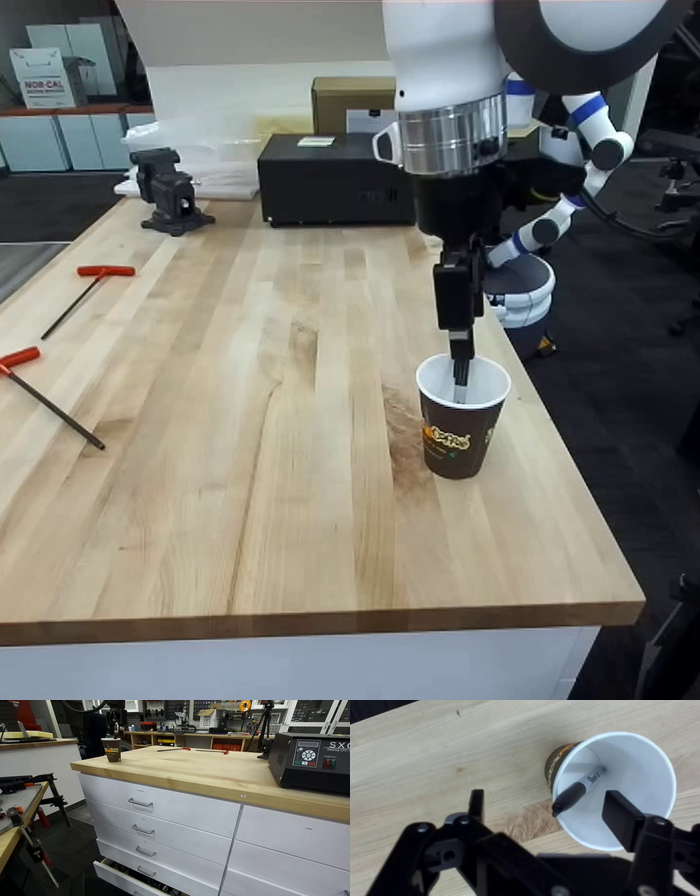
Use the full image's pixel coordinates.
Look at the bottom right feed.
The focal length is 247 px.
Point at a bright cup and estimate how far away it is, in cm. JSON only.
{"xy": [634, 771], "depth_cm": 20.6}
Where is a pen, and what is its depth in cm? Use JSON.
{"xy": [575, 791], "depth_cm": 18.3}
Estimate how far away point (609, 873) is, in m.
0.088
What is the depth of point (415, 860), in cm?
9.0
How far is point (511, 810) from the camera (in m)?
0.292
